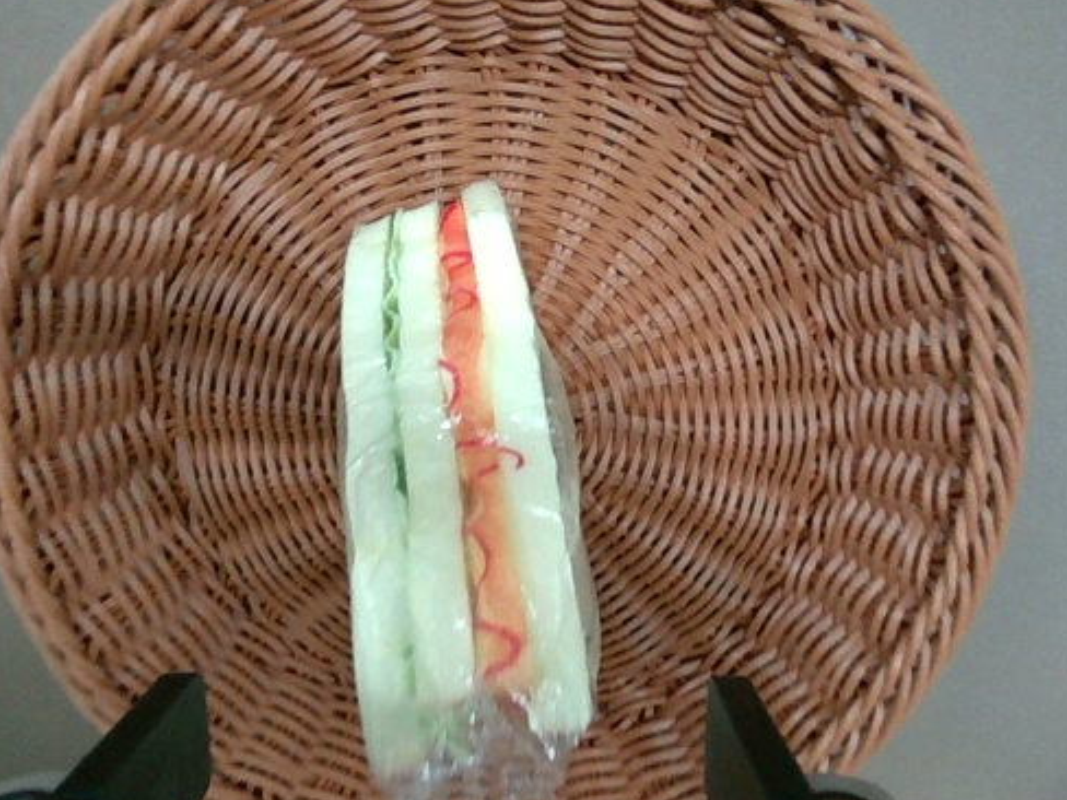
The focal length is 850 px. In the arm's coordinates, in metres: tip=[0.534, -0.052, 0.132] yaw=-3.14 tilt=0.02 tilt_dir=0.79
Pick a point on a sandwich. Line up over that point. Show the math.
Sandwich: pixel (458, 514)
Going straight down, the gripper lands at: (466, 674)
Error right in the image ≈ -0.003 m
Error up in the image ≈ 0.026 m
Image right, in the arm's axes = (cos(yaw), sin(yaw)) = (cos(-3.14), sin(-3.14)) = (-1.000, -0.002)
Image up, in the arm's axes = (-sin(yaw), cos(yaw)) = (0.002, -1.000)
Move = error right · image right + error up · image up = -0.003 · (-1.000, -0.002) + 0.026 · (0.002, -1.000) = (0.003, -0.026) m
New position = tip + move = (0.534, -0.052) + (0.003, -0.026) = (0.537, -0.078) m
Length of the move = √(0.003² + (-0.026)²) = 0.026 m
Lined up already (within 0.02 m)? 0.026 ≥ 0.02, so no
